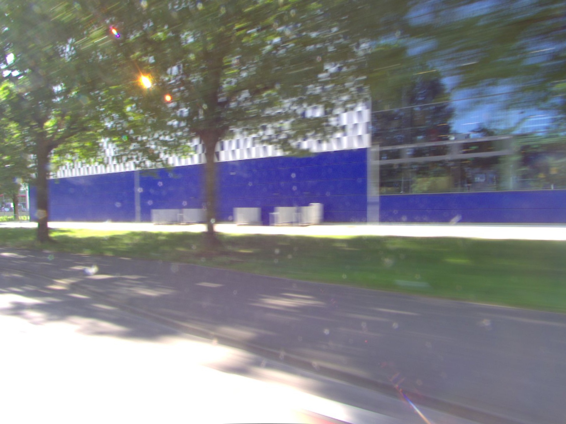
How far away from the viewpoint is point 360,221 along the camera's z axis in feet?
76.1

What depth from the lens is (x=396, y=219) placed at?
2218 centimetres

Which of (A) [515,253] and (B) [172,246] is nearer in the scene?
(A) [515,253]

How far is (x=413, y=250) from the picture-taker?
36.9 ft

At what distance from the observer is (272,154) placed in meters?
25.9

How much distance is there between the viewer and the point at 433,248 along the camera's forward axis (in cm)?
1160

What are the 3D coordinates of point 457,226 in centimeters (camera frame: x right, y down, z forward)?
(961, 78, 1961)

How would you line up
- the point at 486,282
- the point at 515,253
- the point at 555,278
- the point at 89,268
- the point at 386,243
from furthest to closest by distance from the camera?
1. the point at 386,243
2. the point at 515,253
3. the point at 89,268
4. the point at 555,278
5. the point at 486,282

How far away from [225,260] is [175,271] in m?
1.79

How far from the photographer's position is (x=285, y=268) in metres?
8.43

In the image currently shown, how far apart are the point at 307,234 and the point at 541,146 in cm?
2252

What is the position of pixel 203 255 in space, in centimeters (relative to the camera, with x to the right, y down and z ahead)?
(-258, 134, 1108)

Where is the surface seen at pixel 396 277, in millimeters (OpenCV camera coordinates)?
(2144, 1205, 6713)

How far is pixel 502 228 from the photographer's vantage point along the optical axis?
59.3 ft

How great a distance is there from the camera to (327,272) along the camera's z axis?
25.5 ft

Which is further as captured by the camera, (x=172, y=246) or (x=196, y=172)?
(x=196, y=172)

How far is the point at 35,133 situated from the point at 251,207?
15106mm

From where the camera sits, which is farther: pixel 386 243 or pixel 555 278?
pixel 386 243

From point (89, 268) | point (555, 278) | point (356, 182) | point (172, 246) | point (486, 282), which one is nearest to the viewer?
point (486, 282)

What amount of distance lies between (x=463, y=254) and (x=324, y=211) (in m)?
14.4

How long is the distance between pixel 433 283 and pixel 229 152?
23478 mm

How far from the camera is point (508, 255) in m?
10.1

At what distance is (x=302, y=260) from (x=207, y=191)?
4101 mm
